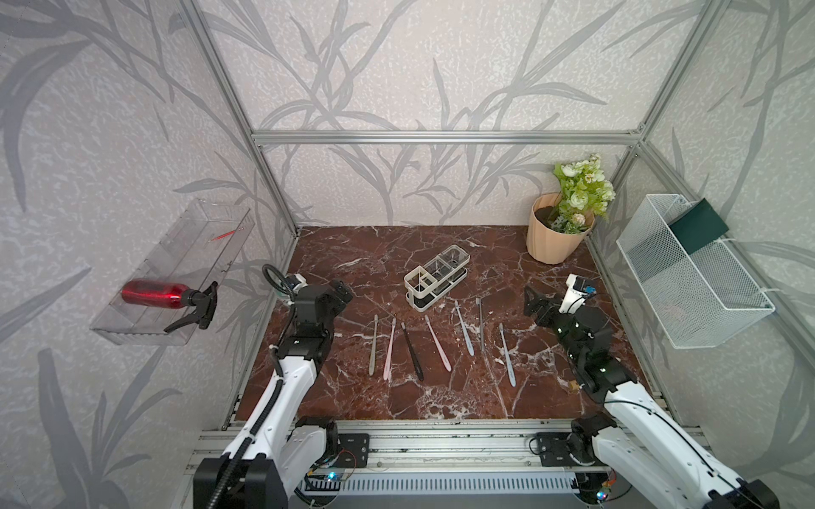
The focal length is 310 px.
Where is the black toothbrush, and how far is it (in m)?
(420, 371), 0.873 m
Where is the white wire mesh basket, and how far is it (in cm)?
(687, 267), 66.7 cm
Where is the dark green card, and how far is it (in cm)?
(698, 227), 73.5 cm
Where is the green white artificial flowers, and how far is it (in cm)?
(585, 192), 92.8 cm
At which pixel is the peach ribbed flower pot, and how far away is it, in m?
(545, 243), 1.024 m
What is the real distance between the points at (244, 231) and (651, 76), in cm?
114.6
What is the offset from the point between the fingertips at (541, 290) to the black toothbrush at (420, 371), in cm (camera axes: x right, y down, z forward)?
-31.3, 23.6, 7.1
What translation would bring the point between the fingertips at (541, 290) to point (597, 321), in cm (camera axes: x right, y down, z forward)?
3.0, 3.5, -21.1
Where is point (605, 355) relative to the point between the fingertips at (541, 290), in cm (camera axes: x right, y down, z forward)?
5.9, 10.9, -18.4
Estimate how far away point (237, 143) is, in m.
0.925
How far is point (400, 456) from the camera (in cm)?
74.6
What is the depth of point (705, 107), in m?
0.770
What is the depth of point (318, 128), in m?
0.957
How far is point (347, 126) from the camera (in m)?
0.952
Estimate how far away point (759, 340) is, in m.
0.647
